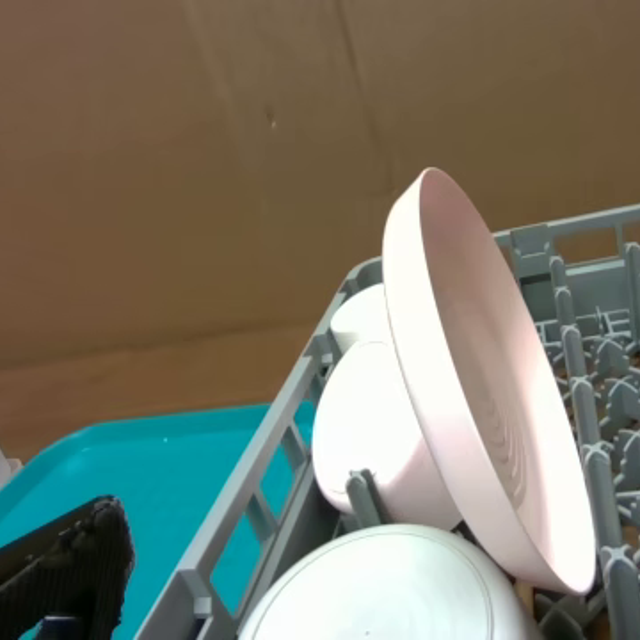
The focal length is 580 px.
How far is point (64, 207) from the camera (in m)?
0.693
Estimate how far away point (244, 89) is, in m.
0.577
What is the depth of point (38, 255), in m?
0.739
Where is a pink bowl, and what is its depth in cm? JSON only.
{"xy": [477, 374], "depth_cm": 27.8}
